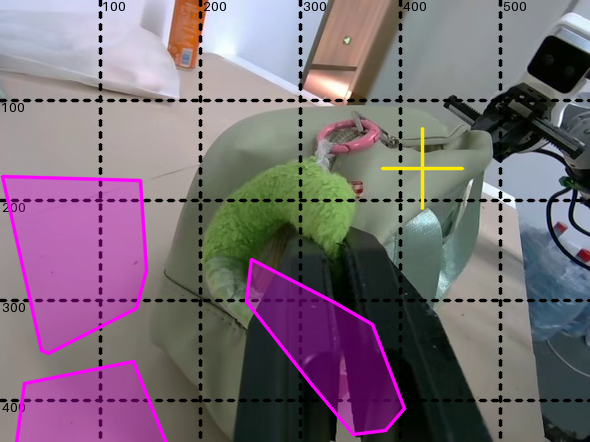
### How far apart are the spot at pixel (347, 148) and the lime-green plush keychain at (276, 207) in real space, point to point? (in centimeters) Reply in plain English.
The real-world distance between the spot at pixel (347, 148) and the lime-green plush keychain at (276, 207) is approximately 4.8 centimeters.

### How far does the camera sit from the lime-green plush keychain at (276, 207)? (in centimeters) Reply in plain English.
The lime-green plush keychain at (276, 207) lies at roughly 9.7 centimeters from the camera.

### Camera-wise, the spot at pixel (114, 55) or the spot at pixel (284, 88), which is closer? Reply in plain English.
Between the spot at pixel (114, 55) and the spot at pixel (284, 88), the one that comes first in depth is the spot at pixel (114, 55).

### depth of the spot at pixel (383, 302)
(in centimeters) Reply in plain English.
The estimated depth of the spot at pixel (383, 302) from the camera is 6.5 centimeters.

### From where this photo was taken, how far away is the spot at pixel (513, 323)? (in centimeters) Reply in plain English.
From the viewpoint of this photo, the spot at pixel (513, 323) is 36.9 centimeters away.

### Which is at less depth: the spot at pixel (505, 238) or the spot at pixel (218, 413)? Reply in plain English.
When the spot at pixel (505, 238) and the spot at pixel (218, 413) are compared by distance to the camera, the closer is the spot at pixel (218, 413).

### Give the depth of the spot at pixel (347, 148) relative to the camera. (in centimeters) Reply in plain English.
The camera depth at the spot at pixel (347, 148) is 13.2 centimeters.

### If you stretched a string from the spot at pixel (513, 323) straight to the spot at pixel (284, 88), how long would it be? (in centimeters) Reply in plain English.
The spot at pixel (513, 323) and the spot at pixel (284, 88) are 70.8 centimeters apart.

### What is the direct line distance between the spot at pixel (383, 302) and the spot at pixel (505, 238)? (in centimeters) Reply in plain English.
The actual distance between the spot at pixel (383, 302) and the spot at pixel (505, 238) is close to 58.5 centimeters.

